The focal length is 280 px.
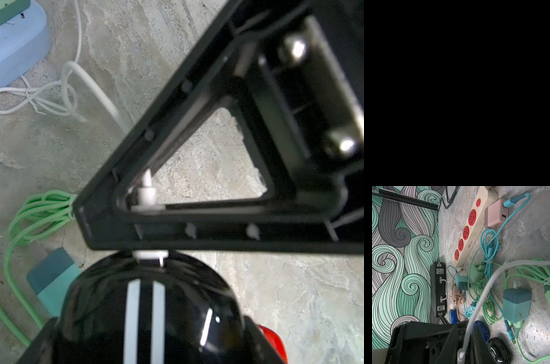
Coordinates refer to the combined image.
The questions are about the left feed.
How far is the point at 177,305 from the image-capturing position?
0.07 meters

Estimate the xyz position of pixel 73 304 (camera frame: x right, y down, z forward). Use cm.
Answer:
(-3.0, 3.1, 7.4)

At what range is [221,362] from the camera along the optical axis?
0.238ft

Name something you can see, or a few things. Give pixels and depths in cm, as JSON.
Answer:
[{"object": "small white plug", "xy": [147, 194], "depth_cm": 8.1}]

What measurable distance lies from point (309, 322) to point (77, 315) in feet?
0.74

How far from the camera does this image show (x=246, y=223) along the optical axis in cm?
7.3

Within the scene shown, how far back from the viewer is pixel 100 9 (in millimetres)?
281

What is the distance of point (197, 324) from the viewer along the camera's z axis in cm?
7.1

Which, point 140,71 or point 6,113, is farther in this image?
point 140,71

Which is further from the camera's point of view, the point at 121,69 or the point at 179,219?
the point at 121,69

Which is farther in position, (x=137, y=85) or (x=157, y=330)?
(x=137, y=85)

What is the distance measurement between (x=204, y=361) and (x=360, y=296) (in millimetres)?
248

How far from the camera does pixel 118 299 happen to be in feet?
0.23

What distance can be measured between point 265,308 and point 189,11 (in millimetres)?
296

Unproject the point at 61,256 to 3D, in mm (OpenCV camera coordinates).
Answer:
(-76, 44, 165)

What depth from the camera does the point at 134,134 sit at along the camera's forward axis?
0.08 metres

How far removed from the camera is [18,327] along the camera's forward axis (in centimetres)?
17.8

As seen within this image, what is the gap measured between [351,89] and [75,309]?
3.18 inches
